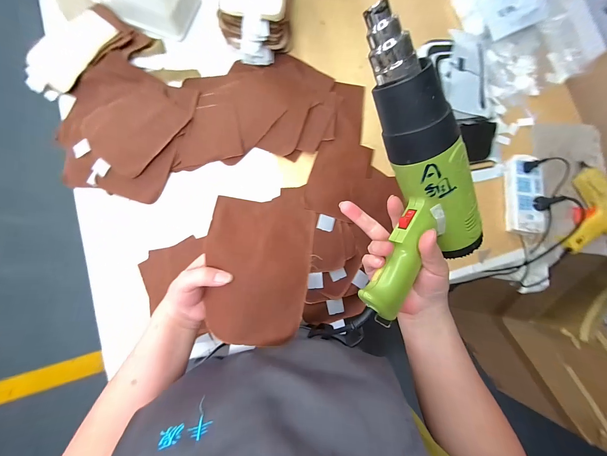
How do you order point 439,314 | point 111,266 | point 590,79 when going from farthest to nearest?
point 590,79 > point 111,266 > point 439,314

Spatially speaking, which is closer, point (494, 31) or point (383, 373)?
point (383, 373)

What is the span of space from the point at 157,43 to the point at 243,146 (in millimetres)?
329

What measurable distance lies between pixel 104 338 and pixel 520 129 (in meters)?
1.076

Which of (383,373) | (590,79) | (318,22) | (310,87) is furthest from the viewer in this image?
(590,79)

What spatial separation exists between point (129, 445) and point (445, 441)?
32.4 cm

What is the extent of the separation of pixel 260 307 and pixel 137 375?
0.527 ft

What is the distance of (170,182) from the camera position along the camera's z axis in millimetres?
561

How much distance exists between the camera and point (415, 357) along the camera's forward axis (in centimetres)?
32.4

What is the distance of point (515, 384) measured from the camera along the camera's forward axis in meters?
1.234

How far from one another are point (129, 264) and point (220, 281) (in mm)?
370

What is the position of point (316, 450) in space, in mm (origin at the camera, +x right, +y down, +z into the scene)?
(9, 167, 193)

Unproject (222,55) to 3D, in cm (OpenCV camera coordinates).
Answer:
(-19.7, -41.9, 62.7)

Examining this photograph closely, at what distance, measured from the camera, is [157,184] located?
554 millimetres

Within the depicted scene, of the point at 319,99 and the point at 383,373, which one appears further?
the point at 319,99

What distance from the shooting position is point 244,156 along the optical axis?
579 millimetres

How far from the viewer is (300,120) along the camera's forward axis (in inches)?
23.17

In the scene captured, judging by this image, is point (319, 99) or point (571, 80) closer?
point (319, 99)

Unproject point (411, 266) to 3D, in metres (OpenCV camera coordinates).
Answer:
(0.115, 0.041, 0.276)

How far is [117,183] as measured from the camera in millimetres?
543

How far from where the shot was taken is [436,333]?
30.3cm

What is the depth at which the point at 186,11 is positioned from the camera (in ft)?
1.981

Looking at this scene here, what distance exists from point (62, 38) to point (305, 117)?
0.593 metres
